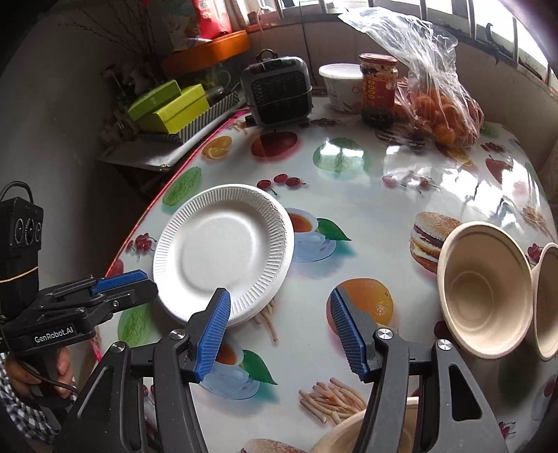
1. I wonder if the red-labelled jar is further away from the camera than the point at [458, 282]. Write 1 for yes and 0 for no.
1
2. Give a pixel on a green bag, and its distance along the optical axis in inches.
I don't see the green bag anywhere in the frame.
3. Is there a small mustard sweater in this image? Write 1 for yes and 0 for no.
0
